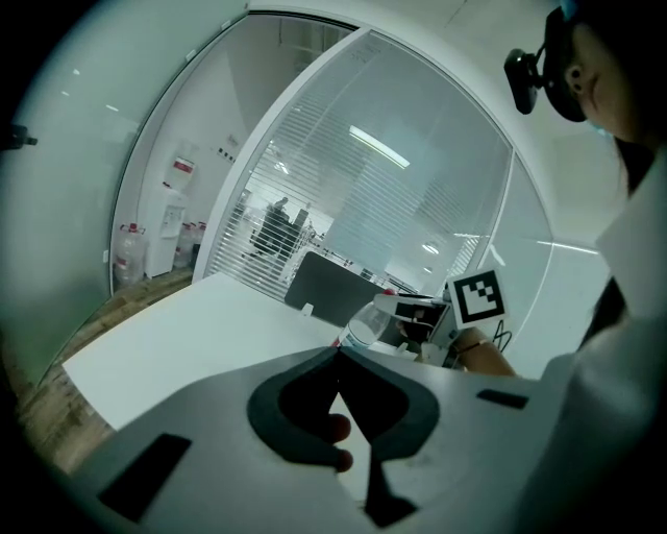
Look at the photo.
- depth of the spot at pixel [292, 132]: 519mm
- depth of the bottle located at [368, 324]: 271mm
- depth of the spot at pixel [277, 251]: 621mm
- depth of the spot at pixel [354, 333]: 277mm
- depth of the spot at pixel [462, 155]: 611mm
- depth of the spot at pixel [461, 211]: 687mm
